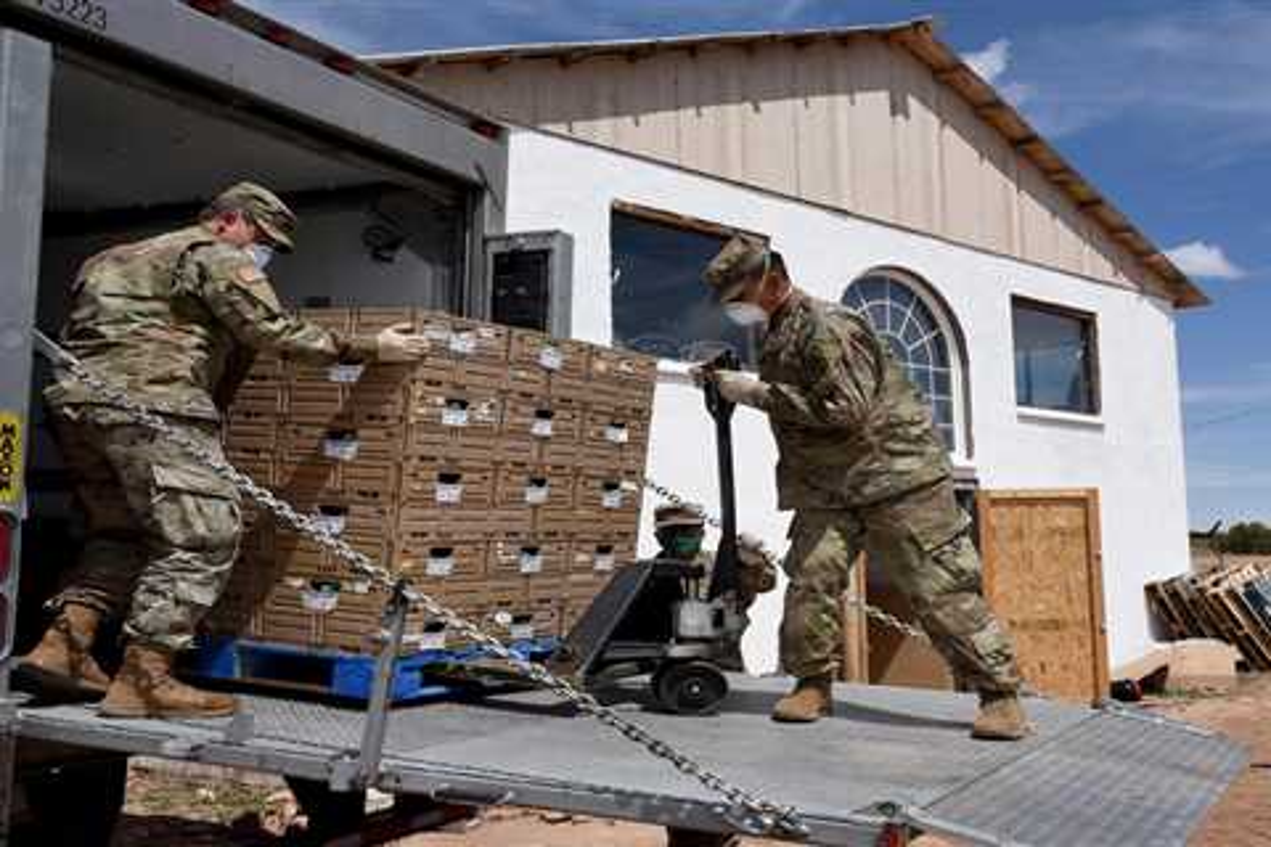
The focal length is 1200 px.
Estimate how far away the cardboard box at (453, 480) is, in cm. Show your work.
Endpoints: (400, 474), (497, 481)
Physical size ≈ 36.9 cm
Apparent size = √((497 − 400)² + (481 − 474)²) = 97 px
Depth = focal length × physical size / apparent size = 1200 × 36.9 / 97 = 456.5 cm
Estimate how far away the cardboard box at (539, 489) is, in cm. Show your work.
Endpoints: (494, 486), (575, 486)
Physical size ≈ 33.6 cm
Apparent size = 575 − 494 = 81 px
Depth = focal length × physical size / apparent size = 1200 × 33.6 / 81 = 497.8 cm
